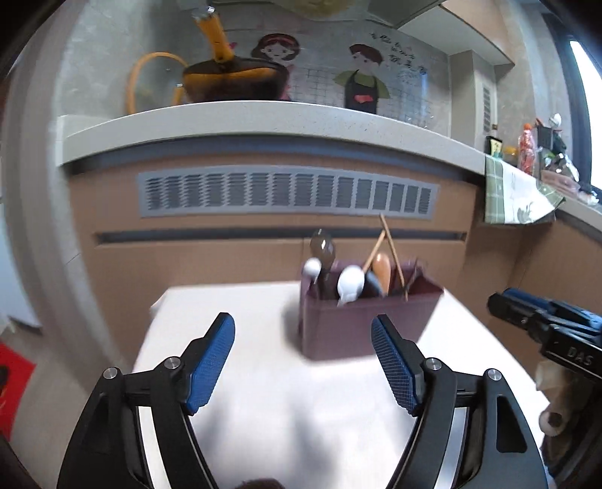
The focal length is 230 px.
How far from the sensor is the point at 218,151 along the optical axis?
1.097 ft

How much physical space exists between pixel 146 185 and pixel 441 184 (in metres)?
0.588

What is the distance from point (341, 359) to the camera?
28.4 centimetres

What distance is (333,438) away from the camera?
0.183 m

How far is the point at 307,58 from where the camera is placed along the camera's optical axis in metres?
0.706

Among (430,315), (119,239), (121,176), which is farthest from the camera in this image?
(119,239)

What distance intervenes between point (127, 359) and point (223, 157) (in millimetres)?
608

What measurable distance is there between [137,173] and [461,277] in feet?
2.696

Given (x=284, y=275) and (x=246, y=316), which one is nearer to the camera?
(x=246, y=316)

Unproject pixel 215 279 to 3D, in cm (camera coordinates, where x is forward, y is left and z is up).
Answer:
(42.5, 16.7, -4.8)

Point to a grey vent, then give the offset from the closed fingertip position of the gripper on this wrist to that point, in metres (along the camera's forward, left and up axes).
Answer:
[288,196], offset (0.256, 0.022, 0.134)

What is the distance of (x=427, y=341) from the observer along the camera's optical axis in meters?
0.316

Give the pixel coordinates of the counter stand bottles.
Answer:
[526,151]

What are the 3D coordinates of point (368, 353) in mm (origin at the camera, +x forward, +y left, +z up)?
(285, -90, -133)

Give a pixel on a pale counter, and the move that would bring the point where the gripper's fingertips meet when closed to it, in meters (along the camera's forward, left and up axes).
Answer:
(271, 120), offset (0.177, 0.046, 0.237)

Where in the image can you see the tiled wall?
[320,75]

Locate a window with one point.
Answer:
[587, 113]

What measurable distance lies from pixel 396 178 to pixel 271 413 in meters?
0.435

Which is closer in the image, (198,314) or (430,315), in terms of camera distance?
(430,315)

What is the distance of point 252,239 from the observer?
0.416 m

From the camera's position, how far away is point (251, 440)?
0.577 feet

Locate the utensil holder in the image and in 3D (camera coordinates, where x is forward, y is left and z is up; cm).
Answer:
[361,327], at (25.9, -7.1, -8.7)

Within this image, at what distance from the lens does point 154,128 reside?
271mm
